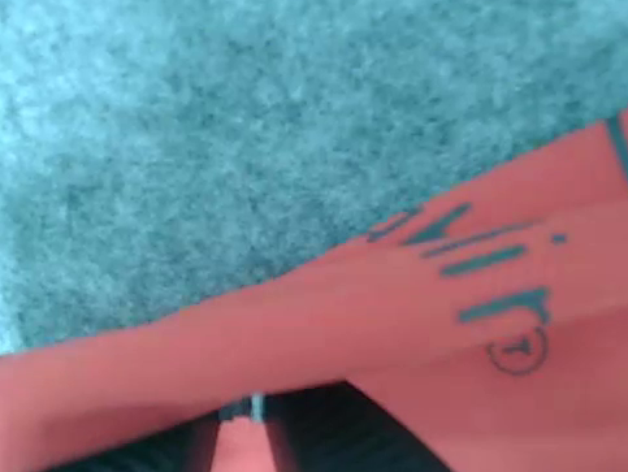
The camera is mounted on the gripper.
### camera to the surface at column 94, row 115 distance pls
About 10.4 cm from the camera.

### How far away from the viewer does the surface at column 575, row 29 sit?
The depth is 10.4 cm.

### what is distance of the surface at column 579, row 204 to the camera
Depth: 10.1 cm.

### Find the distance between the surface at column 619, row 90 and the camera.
Its depth is about 10.7 cm.

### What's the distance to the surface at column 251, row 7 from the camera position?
Around 9.9 cm.

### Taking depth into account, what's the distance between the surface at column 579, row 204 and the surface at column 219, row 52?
roughly 6.6 cm

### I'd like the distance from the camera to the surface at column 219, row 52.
10.1 cm, roughly.

